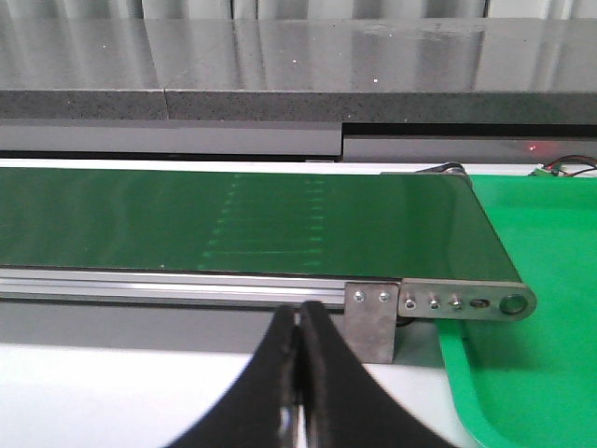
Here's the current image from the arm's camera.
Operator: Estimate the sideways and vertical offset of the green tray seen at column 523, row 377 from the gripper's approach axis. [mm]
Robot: 144 to the right / 132 down
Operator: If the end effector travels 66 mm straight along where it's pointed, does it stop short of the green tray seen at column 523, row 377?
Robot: Yes.
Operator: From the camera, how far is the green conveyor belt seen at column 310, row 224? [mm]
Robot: 346
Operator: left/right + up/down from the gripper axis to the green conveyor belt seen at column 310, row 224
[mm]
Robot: 9 to the right / 58 down
